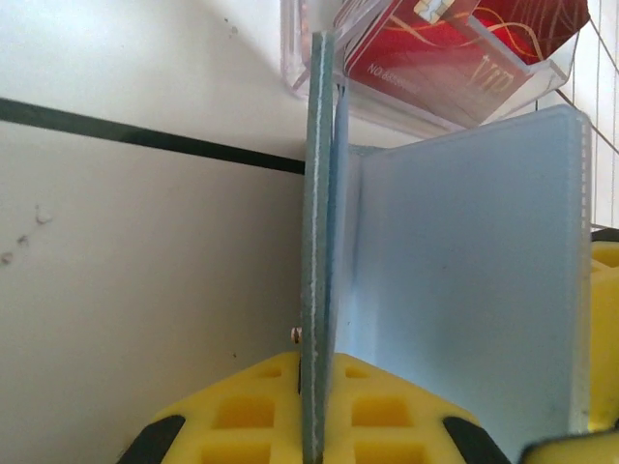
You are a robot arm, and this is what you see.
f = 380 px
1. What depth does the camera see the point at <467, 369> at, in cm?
8.8 cm
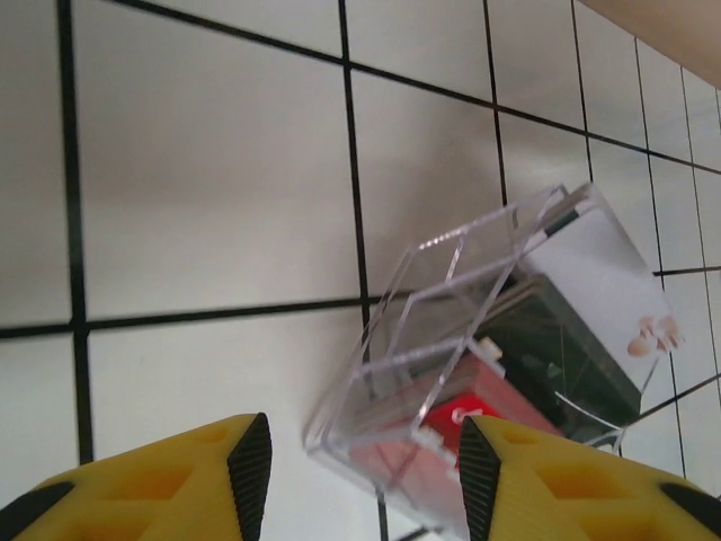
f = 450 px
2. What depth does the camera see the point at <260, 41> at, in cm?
16.4 cm
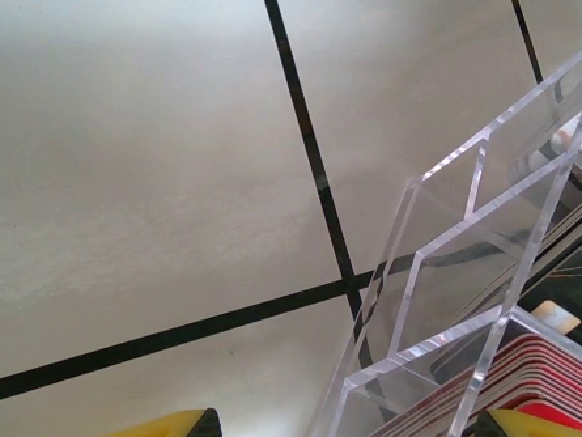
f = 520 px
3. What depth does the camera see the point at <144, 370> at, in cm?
11.4 cm
